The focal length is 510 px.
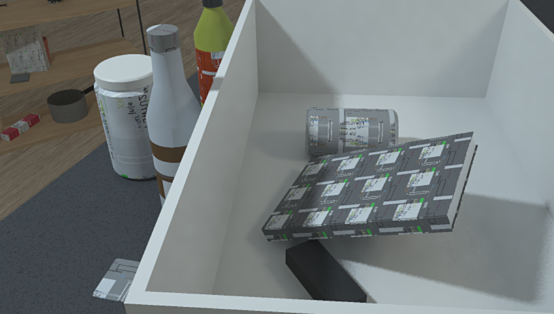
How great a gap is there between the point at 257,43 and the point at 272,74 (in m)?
0.060

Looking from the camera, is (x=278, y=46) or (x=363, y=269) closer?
(x=363, y=269)

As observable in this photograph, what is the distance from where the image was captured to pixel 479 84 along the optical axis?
2.741ft

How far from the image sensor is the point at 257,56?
83.7 cm

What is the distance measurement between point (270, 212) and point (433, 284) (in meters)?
0.203

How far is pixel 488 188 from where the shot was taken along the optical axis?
649 millimetres

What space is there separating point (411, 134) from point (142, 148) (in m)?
0.389

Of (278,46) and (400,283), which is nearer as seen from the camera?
(400,283)

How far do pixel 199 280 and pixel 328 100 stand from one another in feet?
1.541

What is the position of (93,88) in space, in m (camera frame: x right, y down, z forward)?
(-0.892, -0.331, 2.467)

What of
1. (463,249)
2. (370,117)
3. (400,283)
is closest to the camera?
(400,283)

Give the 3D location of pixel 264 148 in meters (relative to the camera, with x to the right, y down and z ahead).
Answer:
(-0.017, -0.013, 0.732)

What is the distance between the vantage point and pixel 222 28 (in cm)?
74.6

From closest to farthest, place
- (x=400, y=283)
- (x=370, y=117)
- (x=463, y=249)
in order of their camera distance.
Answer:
(x=400, y=283) < (x=463, y=249) < (x=370, y=117)

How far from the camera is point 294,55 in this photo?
831mm

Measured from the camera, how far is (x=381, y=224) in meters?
0.483

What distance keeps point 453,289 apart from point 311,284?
14.5 centimetres

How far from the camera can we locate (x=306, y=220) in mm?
540

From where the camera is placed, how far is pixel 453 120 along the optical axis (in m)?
0.790

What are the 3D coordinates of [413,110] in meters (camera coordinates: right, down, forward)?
(0.220, -0.075, 0.817)

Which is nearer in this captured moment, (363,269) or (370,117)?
(363,269)

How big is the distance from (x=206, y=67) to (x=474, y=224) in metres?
0.438

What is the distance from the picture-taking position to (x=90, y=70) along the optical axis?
7.373 ft
